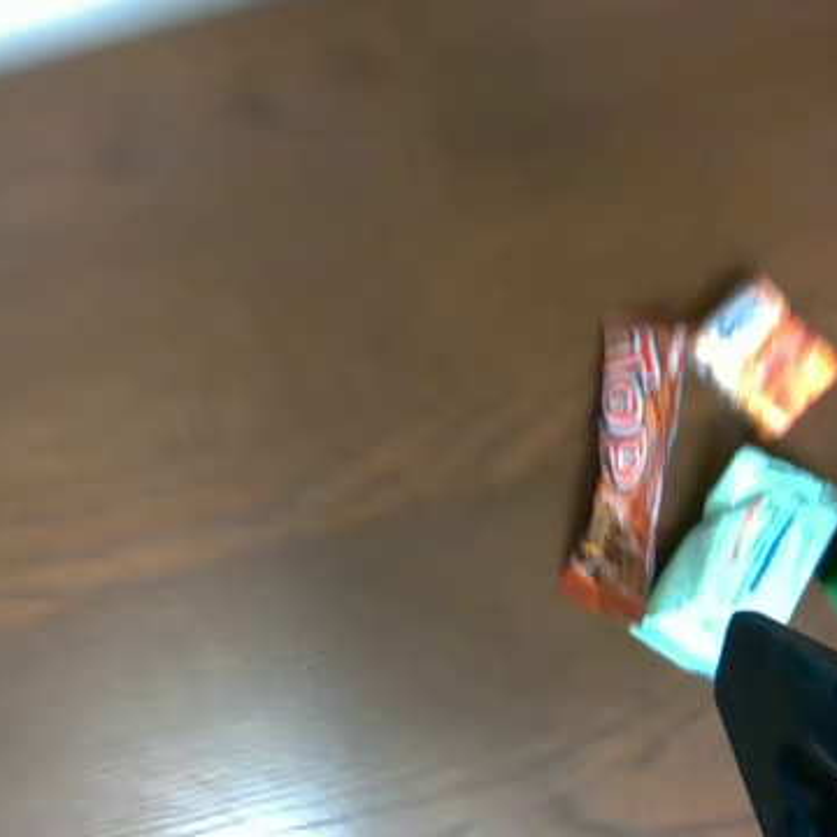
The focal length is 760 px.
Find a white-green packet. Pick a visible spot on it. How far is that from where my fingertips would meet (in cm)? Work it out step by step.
Where the fingertips would meet: at (317, 692), depth ≈ 9.5 cm
White-green packet: at (747, 559), depth ≈ 40.0 cm
Forward = object depth − fingertip depth = 40.0 − 9.5 = 30.5 cm
Right of the fingertips ≈ 22.9 cm
Down from the fingertips ≈ 4.2 cm
Total distance = √(forward² + right² + down²) = √(30.5² + 22.9² + 4.2²) = 38.4 cm
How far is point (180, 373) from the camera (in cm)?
45.6
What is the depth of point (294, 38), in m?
0.48
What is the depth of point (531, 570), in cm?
43.7
